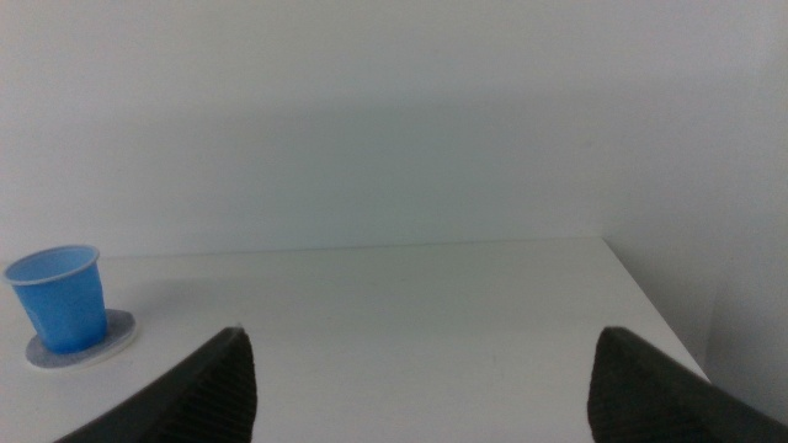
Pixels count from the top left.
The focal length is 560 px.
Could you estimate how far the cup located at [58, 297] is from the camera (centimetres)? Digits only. 46
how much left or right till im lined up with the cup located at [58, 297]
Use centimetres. left: 28
